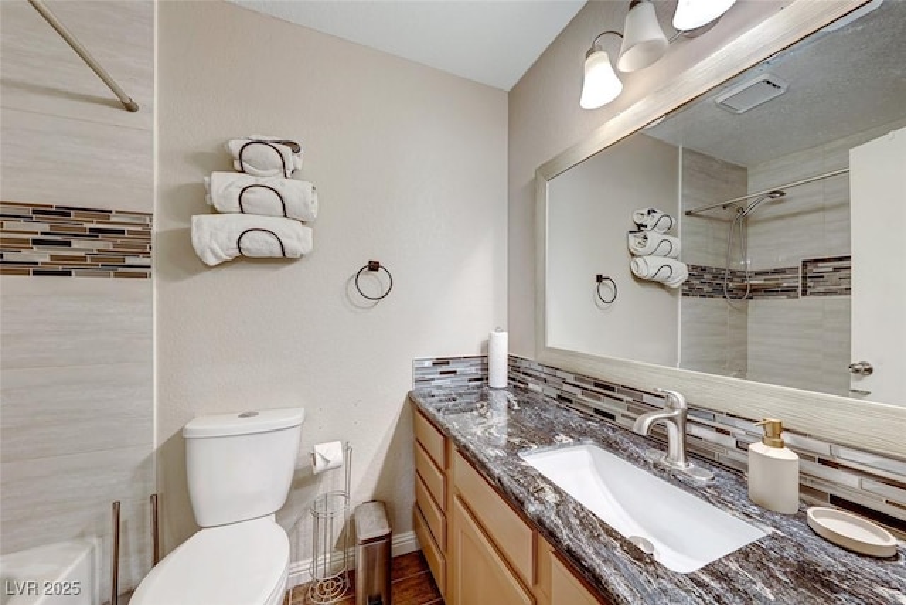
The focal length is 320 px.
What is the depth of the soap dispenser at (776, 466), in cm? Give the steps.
Opposite edges: (774, 419), (772, 511)
Actual size ≈ 19.5 cm
Size in pixels = √((774 - 772)² + (511 - 419)²) = 92 px
Depth = focal length · actual size / size in pixels = 320 · 19.5 / 92 = 67.8 cm
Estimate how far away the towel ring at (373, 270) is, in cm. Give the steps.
Opposite edges: (373, 259), (373, 302)
Actual size ≈ 20.7 cm
Size in pixels = 302 - 259 = 43 px
Depth = focal length · actual size / size in pixels = 320 · 20.7 / 43 = 154.0 cm
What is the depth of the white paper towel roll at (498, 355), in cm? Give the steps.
Opposite edges: (498, 328), (497, 389)
Actual size ≈ 32.2 cm
Size in pixels = √((498 - 497)² + (389 - 328)²) = 61 px
Depth = focal length · actual size / size in pixels = 320 · 32.2 / 61 = 168.9 cm
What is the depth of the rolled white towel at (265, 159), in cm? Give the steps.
Opposite edges: (226, 148), (303, 152)
Actual size ≈ 30.9 cm
Size in pixels = √((303 - 226)² + (152 - 148)²) = 77 px
Depth = focal length · actual size / size in pixels = 320 · 30.9 / 77 = 128.4 cm
